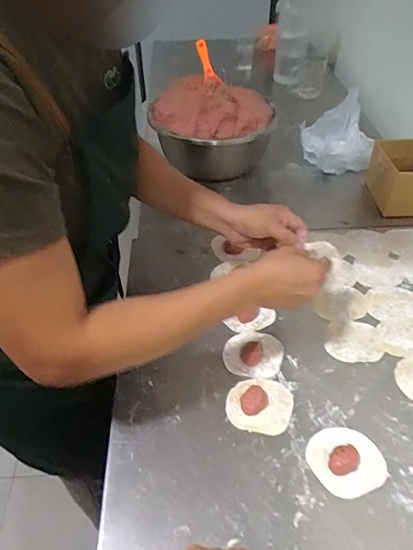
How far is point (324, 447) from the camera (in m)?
0.506
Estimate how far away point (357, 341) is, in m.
0.640
